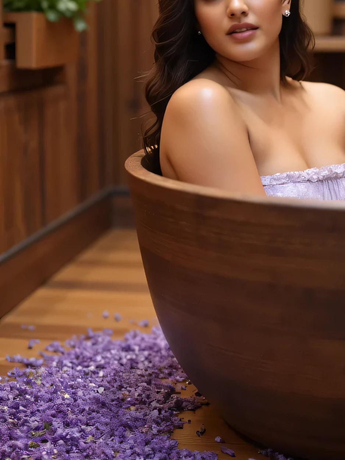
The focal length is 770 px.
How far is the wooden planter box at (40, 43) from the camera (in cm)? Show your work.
Endpoints: (4, 13), (75, 59)
Actual span ≈ 26.3 cm
Span in pixels = √((75 − 4)² + (59 − 13)²) = 85 px
Depth = focal length × actual span ÷ span in pixels = 770 × 26.3 ÷ 85 = 238.2 cm
